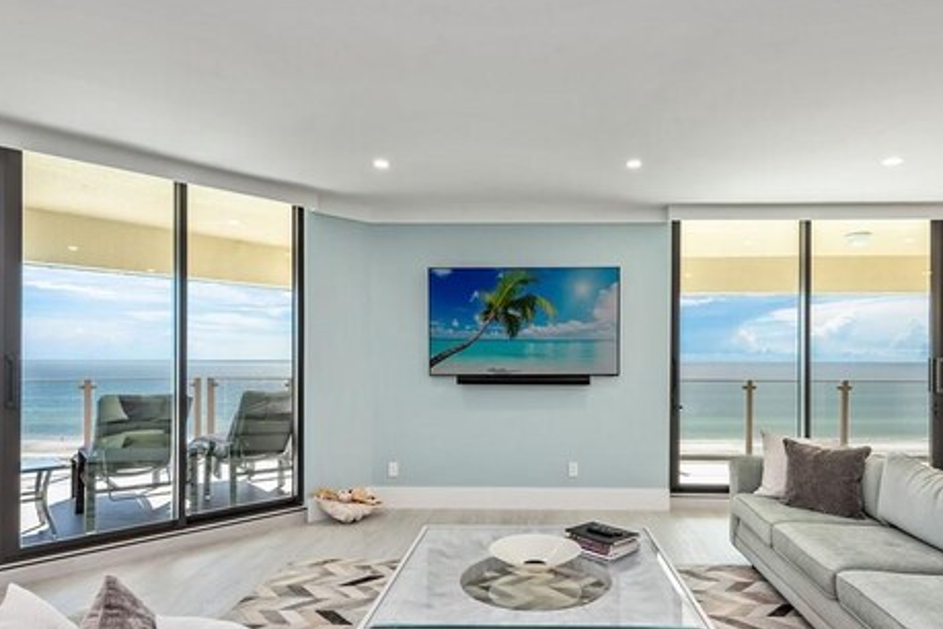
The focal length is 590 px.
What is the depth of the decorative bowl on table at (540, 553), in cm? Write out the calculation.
Edges: (488, 548), (582, 552)
True size: about 39.2 cm
Apparent size = sqrt((582 - 488)^2 + (552 - 548)^2) = 94 px
Distance = focal length * true size / apparent size = 590 * 39.2 / 94 = 246.0 cm
